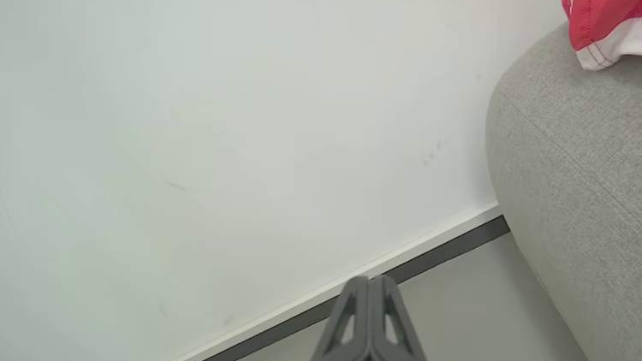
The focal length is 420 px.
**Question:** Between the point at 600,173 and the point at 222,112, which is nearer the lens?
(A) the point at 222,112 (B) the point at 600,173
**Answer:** (B)

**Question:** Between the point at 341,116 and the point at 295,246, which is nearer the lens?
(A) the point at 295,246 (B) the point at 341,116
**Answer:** (B)

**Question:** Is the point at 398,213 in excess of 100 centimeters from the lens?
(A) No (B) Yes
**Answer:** (A)

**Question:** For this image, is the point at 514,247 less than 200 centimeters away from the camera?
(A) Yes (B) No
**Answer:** (A)

